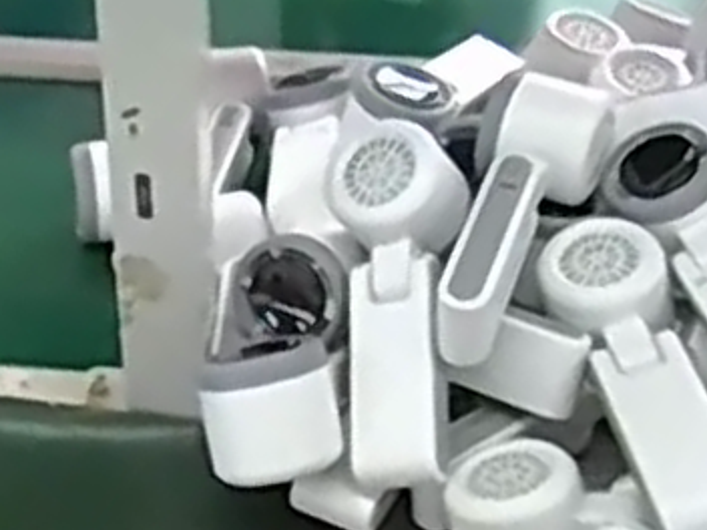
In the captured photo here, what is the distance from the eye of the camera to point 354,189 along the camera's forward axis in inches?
24.97

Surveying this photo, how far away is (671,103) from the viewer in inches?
27.41

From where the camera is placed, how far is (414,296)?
61.0 centimetres

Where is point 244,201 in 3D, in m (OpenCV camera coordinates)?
(-0.060, -0.035, 0.748)

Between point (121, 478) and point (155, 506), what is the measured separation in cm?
2.2

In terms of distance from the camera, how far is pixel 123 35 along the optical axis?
1.773 feet

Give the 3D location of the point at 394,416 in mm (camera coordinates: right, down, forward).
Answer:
(17, 65, 595)

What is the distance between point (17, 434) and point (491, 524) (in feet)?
0.745

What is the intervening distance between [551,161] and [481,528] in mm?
172

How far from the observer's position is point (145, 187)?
0.586 meters

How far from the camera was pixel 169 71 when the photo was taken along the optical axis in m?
0.565

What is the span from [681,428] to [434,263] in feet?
0.412

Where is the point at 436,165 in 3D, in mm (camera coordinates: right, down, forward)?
(38, -46, 624)

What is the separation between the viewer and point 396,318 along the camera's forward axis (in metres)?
0.608

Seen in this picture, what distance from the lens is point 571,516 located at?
57.4 centimetres

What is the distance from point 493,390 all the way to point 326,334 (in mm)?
82

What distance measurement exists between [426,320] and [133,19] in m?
0.185

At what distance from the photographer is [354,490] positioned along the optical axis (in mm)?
599
